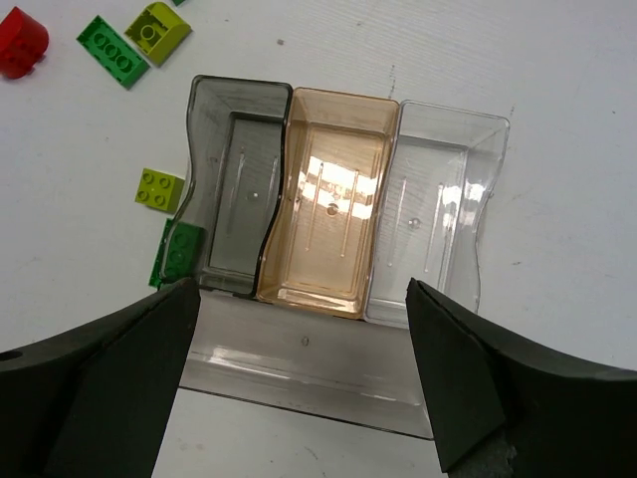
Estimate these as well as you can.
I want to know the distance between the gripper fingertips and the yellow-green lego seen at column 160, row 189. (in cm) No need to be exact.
24 cm
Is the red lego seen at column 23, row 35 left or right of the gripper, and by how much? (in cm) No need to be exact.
left 26 cm
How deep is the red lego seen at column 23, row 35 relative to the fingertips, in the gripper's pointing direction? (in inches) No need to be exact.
11 in
